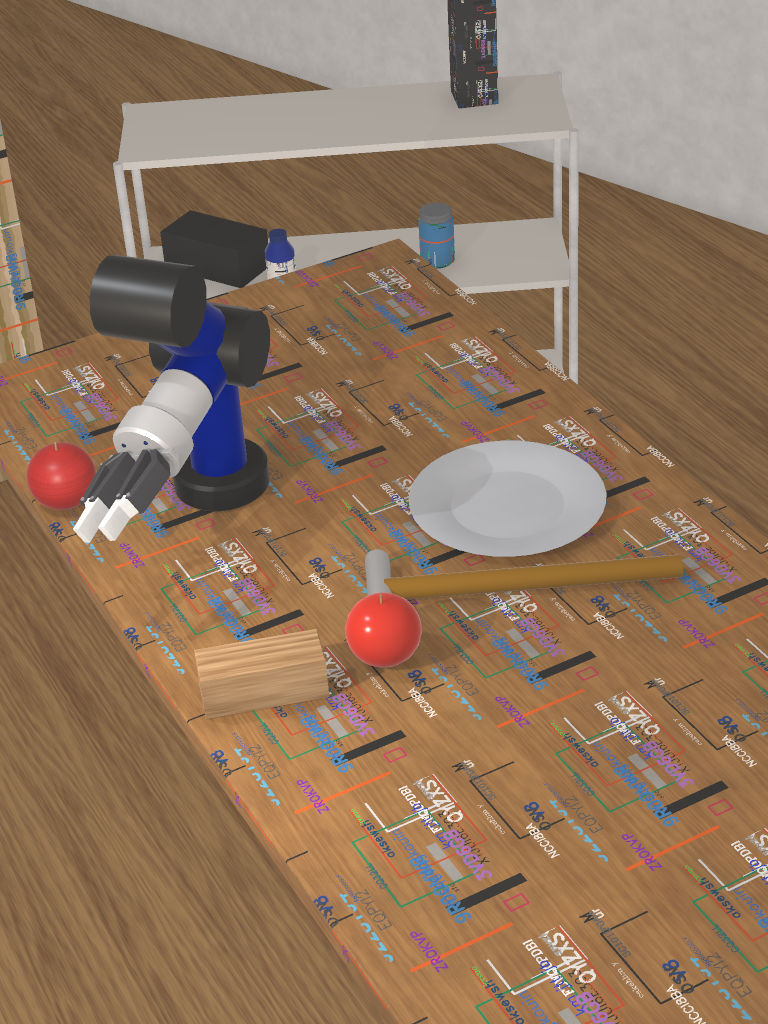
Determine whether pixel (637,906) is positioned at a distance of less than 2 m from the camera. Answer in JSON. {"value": true}
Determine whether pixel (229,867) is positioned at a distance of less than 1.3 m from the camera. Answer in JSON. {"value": false}
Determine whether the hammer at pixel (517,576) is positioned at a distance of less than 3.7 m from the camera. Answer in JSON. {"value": true}
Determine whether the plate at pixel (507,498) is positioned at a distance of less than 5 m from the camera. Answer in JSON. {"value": true}
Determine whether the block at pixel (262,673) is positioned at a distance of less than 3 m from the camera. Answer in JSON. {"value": true}
